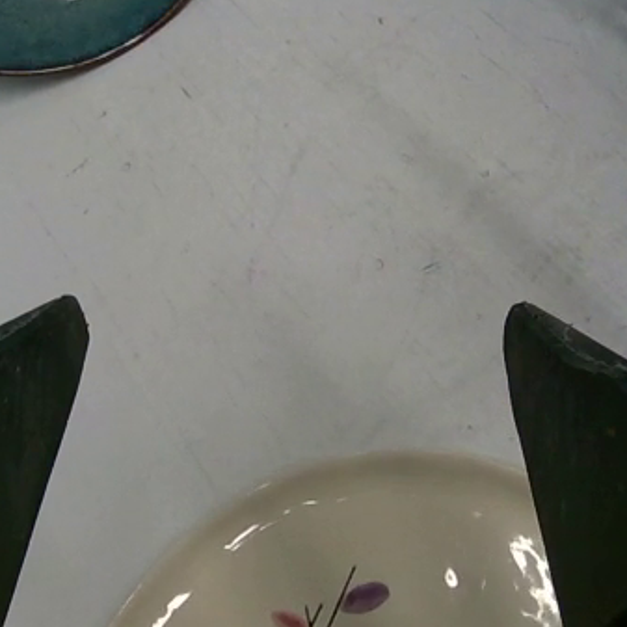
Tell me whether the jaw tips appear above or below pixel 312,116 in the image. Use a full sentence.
The jaw tips appear below pixel 312,116 in the image.
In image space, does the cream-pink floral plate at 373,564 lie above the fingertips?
No.
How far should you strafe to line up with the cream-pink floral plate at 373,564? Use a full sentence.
Measured left/right from the fingertips, the cream-pink floral plate at 373,564 sits 22 millimetres right.
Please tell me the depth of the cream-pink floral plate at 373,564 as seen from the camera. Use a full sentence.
The depth of the cream-pink floral plate at 373,564 is 225 millimetres.
